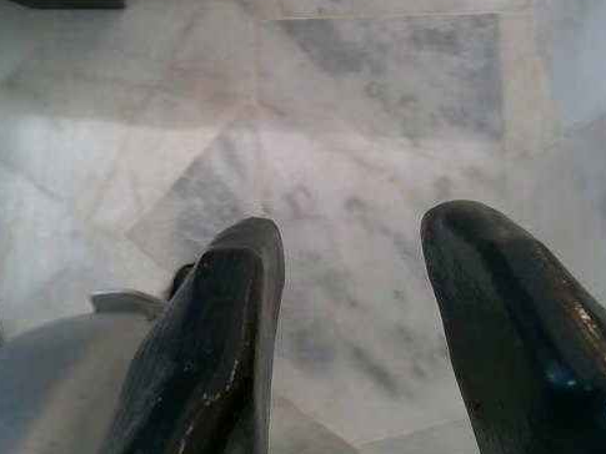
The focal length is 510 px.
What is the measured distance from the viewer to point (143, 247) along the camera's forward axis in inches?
25.31

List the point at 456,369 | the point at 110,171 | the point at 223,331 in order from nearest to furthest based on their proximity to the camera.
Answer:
the point at 223,331 < the point at 456,369 < the point at 110,171

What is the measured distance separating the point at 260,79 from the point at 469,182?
31.0 cm

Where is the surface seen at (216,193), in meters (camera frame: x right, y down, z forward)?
(-0.114, -0.044, 0.652)

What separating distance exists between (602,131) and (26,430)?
2.533 feet

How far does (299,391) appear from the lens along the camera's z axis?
659 mm

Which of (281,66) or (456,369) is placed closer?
(456,369)

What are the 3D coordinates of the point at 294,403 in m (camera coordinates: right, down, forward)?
(-0.013, 0.228, 0.658)

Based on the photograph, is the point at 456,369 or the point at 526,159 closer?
the point at 456,369

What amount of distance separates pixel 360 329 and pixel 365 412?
10.8cm

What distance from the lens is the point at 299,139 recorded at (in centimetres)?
66.0

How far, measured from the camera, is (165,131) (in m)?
0.64

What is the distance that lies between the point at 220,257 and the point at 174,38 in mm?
643

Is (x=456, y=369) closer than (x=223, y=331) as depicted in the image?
No

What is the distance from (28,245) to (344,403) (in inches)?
18.02

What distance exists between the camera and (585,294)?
0.226ft

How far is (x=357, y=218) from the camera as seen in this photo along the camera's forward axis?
669mm

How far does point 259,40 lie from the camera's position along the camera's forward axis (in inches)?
25.69

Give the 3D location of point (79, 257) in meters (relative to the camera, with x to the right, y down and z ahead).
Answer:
(-0.290, 0.039, 0.635)

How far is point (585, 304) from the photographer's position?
0.218 ft

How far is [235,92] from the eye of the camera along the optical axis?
0.65 metres

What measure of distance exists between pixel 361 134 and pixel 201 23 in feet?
0.84

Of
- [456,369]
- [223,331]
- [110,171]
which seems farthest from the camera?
[110,171]
